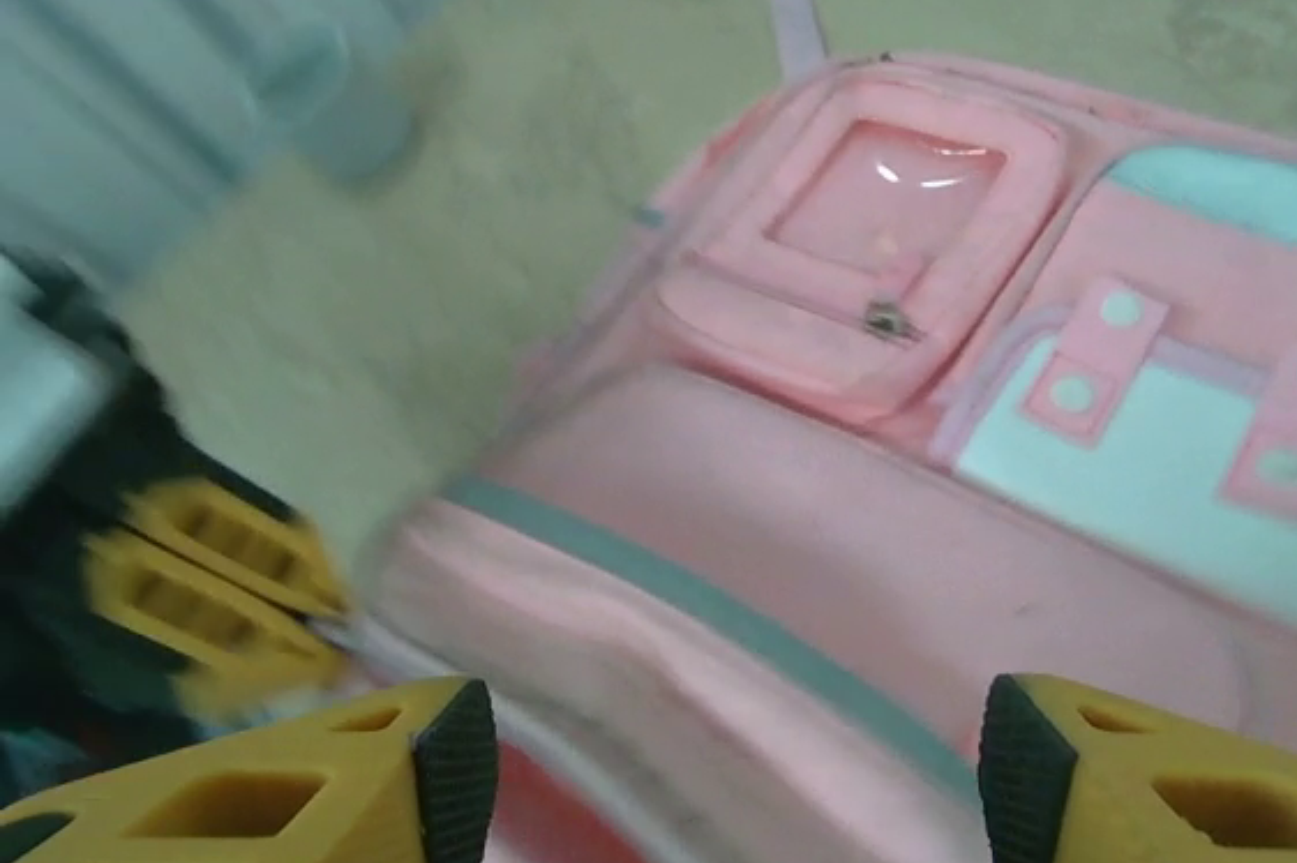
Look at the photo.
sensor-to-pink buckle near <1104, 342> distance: 27.7 cm
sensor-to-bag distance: 28.4 cm
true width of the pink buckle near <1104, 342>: 2.5 cm
